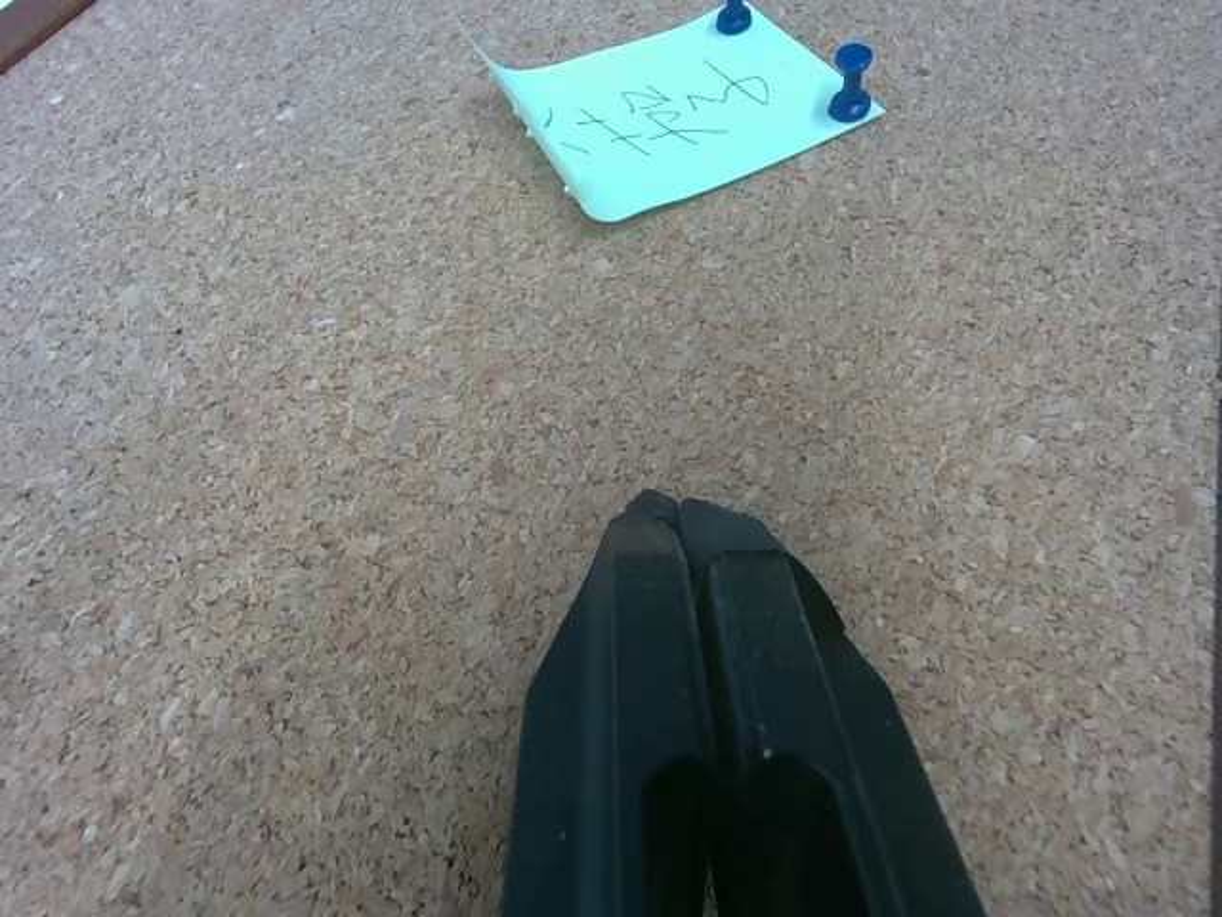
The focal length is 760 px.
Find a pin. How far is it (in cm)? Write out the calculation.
Location: (850, 104)
Edges: (850, 44), (850, 121)
Apparent size = 121 - 44 = 77 px
Actual size ≈ 1.3 cm
Depth = focal length × actual size / apparent size = 760 × 1.3 / 77 = 12.8 cm
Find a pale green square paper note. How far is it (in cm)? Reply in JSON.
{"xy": [646, 123], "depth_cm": 14.9}
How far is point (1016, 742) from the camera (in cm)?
8.8
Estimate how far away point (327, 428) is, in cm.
11.8
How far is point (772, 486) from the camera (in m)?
0.107
